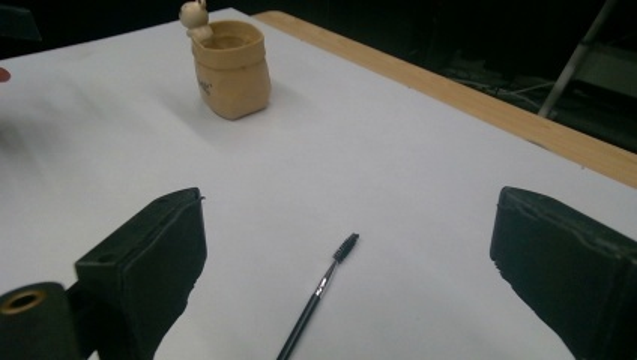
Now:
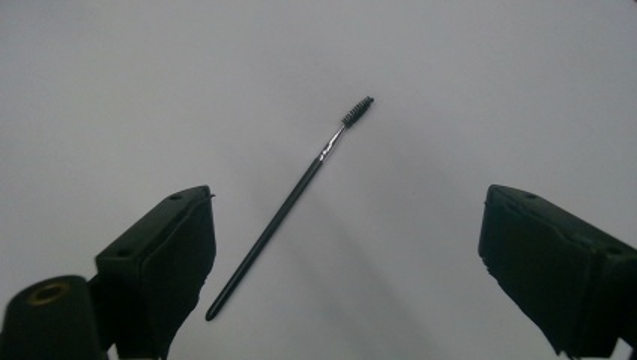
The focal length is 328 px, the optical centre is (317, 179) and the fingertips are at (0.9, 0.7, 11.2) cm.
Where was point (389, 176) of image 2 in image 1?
[390, 304]
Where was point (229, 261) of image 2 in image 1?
out of view
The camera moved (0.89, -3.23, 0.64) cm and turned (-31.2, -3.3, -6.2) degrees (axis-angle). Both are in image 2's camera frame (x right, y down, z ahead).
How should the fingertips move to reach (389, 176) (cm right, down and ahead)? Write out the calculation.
In image 1: (390, 304)
Lens distortion: small
Without the rotation = (390, 304) rotated by (31.2, 3.3, 6.2) degrees = (402, 128)
Shift in y = 128 - 176 = -48 px
Pixels from centre = 128 - 179 = -51 px
Depth = (focal length * move down - pixels from centre * move ahead) / shift = (328 * (-3.23) - (-51) * 0.64) / (-48) = (-1059.44 - (-32.64)) / (-48) = -1026.8 / (-48) = 21.4 cm
Right of the camera = (x - centre x) * depth / focal length = (389 - 317) * 21.4 / 328 = 4.7 cm
Down from the camera = (y - centre y) * depth / focal length = (176 - 179) * 21.4 / 328 = -0.2 cm
From the fingertips = (right, down, depth) - fingertips = (4.7, -0.2, 21.4) - (0.9, 0.7, 11.2) = (3.8, -0.9, 10.2) cm
Between the fingers? no
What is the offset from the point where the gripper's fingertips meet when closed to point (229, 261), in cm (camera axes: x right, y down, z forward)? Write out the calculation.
In image 1: out of view, so can't triangulate
Estimated depth ~ 19.7 cm
Right of the camera = (x - centre x) * depth / focal length = (229 - 317) * 19.7 / 328 = -5.3 cm
Down from the camera = (y - centre y) * depth / focal length = (261 - 179) * 19.7 / 328 = 4.9 cm
From the fingertips = (right, down, depth) - fingertips = (-5.3, 4.9, 19.7) - (0.9, 0.7, 11.2) = (-6.2, 4.2, 8.5) cm
Between the fingers? no
